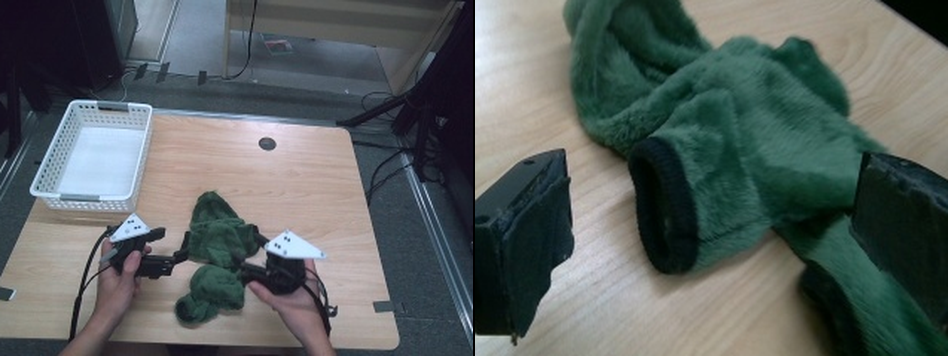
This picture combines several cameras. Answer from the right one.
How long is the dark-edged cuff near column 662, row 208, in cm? 5.4 cm
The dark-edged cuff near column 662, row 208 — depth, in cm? 14.9 cm
